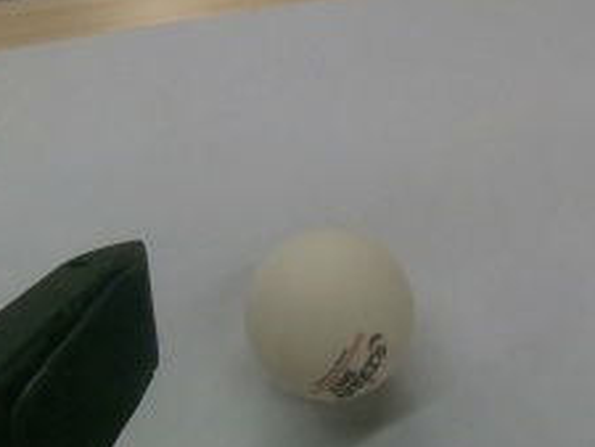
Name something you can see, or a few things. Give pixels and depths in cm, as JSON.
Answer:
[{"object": "white table tennis ball", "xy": [329, 310], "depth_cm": 12.1}]

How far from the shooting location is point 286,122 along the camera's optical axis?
224mm

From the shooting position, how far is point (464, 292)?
16.6 cm

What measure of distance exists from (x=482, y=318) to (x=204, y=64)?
0.162 meters

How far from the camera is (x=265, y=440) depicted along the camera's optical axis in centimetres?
13.6

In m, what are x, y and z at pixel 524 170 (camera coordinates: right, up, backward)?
(0.084, 0.020, -0.204)

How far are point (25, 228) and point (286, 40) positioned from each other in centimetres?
14.3

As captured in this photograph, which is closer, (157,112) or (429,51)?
(157,112)

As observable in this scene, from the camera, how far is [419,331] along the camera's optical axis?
15.6 centimetres

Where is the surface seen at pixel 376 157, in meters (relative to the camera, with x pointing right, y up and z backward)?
(0.030, 0.024, -0.210)

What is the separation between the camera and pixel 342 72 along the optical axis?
24.9cm

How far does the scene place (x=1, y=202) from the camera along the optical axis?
193 mm

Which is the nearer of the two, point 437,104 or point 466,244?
point 466,244

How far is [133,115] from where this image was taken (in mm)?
226

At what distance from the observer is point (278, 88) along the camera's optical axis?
0.240 m

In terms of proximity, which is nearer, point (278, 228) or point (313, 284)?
point (313, 284)

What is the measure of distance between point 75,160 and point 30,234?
0.116ft
